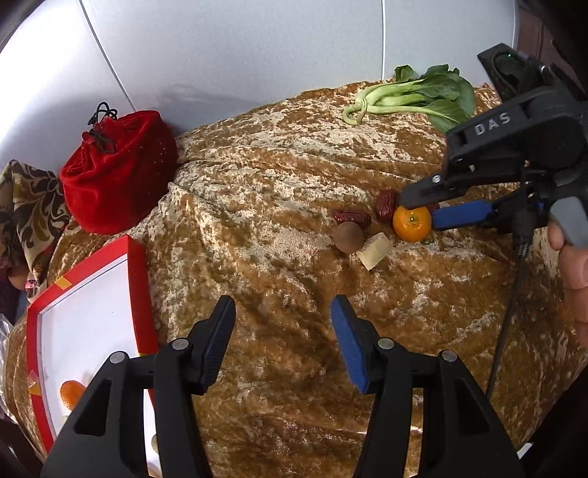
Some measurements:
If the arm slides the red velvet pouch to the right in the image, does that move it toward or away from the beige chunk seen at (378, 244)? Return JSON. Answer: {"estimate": "toward"}
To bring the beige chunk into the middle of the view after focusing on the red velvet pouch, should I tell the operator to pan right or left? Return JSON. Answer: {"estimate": "right"}
